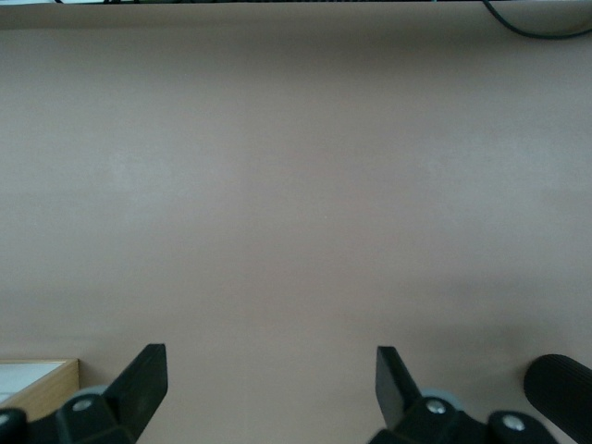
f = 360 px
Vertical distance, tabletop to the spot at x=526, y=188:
0.000 m
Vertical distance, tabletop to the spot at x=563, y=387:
0.074 m
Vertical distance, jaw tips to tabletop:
0.384 m
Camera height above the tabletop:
0.546 m
